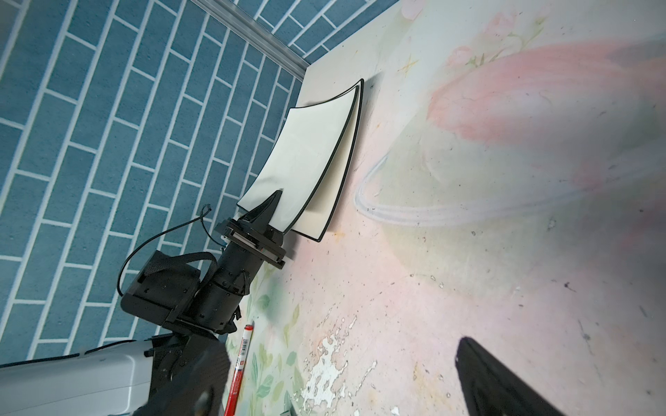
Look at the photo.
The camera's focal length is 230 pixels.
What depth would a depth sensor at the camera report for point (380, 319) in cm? 23.8cm
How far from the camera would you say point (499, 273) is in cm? 17.0cm
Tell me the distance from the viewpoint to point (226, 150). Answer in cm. 53.5cm
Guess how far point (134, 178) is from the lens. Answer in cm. 44.6cm
